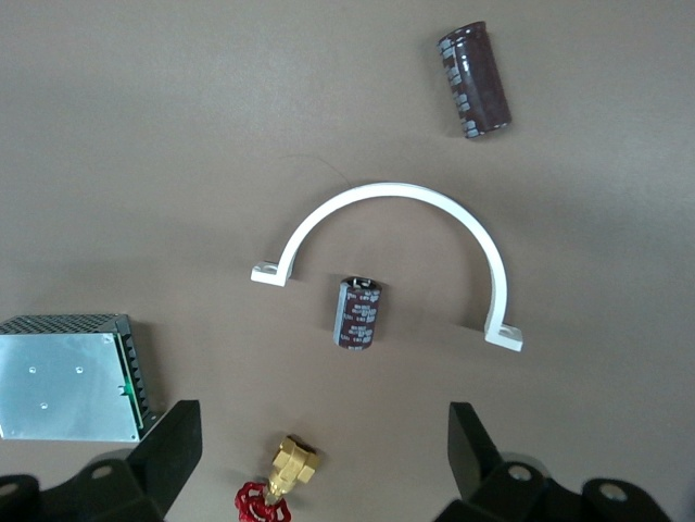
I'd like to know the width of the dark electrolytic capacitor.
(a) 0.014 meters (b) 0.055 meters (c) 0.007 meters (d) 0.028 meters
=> (d) 0.028 meters
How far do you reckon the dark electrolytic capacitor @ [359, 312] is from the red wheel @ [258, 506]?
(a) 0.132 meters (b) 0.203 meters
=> (b) 0.203 meters
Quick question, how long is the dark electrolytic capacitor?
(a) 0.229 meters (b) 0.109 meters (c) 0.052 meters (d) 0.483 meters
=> (c) 0.052 meters
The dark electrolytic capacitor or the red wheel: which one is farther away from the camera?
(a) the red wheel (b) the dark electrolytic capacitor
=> (a) the red wheel
